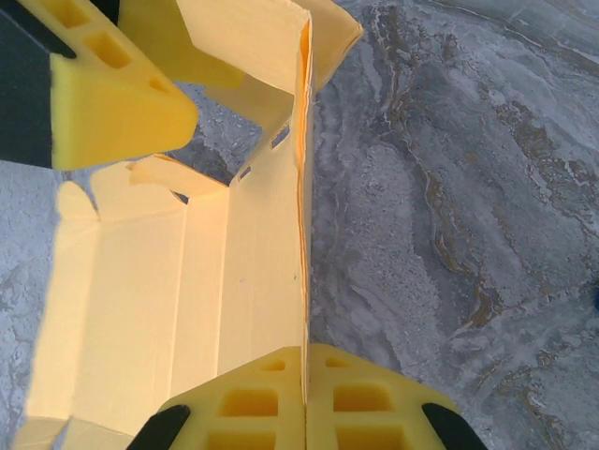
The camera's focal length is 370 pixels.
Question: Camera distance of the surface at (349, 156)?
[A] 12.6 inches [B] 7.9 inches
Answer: A

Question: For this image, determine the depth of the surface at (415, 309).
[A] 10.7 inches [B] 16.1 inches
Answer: A

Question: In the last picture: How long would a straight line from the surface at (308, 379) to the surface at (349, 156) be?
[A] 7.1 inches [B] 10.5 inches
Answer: B

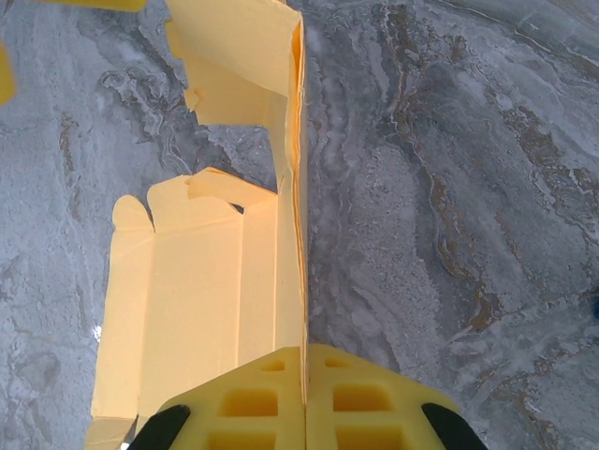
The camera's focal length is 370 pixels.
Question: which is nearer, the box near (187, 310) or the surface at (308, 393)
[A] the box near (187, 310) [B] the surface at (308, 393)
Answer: B

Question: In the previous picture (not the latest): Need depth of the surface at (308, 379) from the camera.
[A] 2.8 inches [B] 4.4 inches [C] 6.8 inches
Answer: A

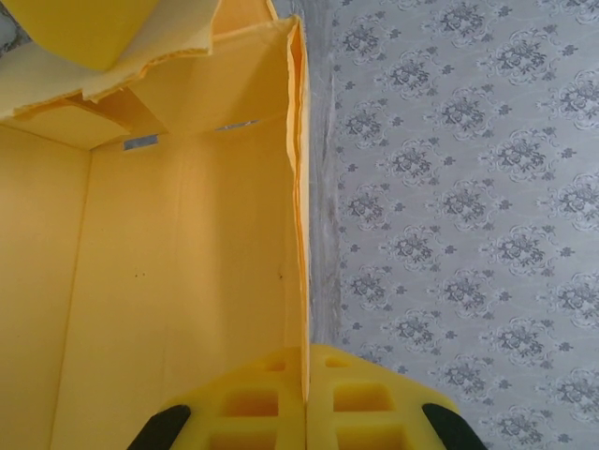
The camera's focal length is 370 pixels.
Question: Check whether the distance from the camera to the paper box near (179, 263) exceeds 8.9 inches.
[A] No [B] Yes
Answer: A

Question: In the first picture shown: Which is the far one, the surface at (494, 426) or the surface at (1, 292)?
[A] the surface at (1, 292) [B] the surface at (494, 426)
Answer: A

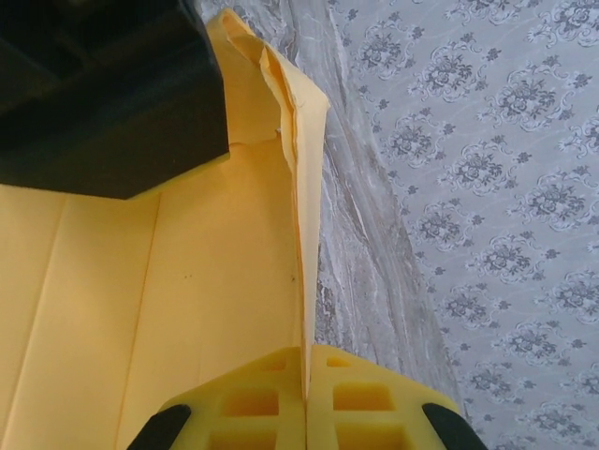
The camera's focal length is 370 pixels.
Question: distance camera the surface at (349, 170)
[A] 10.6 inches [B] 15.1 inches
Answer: B

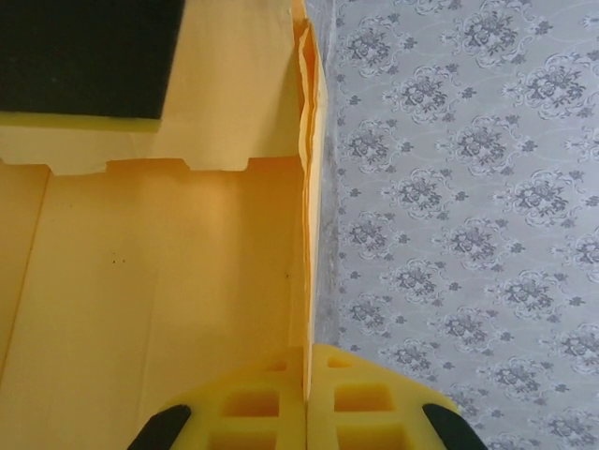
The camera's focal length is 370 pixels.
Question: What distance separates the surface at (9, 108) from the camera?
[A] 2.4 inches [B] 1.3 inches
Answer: A

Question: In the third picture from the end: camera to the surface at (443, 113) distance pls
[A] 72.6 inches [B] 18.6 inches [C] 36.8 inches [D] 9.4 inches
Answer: B

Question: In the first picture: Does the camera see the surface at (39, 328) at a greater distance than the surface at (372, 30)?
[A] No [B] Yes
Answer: A

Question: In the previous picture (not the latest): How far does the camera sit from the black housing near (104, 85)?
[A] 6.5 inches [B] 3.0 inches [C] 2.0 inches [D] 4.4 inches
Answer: B

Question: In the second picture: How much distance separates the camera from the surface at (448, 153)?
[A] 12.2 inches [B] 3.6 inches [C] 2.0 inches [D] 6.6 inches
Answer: A

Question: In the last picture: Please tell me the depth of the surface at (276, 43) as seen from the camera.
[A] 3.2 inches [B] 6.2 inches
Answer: A

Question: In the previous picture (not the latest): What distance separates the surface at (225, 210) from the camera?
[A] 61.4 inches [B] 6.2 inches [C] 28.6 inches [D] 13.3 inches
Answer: B

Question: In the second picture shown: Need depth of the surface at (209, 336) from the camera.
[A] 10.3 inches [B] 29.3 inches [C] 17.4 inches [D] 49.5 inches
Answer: A

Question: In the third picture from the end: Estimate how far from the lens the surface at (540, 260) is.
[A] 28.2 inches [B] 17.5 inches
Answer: B

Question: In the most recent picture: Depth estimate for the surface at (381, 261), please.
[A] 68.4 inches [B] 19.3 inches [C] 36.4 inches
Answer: B

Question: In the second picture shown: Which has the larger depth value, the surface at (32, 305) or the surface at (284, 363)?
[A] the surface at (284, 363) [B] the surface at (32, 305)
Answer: B

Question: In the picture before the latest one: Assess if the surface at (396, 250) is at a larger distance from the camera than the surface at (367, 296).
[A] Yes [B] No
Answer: A

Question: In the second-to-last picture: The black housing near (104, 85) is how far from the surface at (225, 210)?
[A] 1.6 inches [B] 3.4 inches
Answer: B

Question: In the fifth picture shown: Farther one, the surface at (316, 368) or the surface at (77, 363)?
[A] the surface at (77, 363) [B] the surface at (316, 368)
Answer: A

